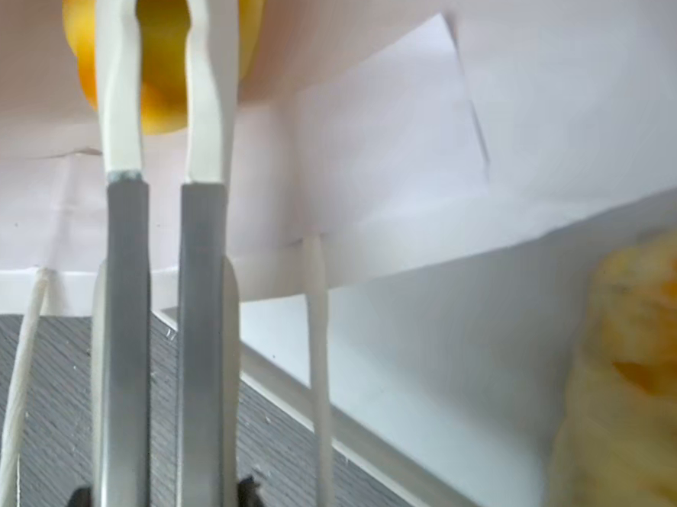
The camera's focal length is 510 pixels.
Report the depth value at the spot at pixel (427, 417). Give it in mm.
196 mm
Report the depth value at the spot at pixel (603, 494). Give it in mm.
147 mm
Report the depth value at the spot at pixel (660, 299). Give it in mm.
152 mm
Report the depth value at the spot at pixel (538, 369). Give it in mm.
193 mm
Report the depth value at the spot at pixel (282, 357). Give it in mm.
206 mm
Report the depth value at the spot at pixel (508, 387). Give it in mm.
194 mm
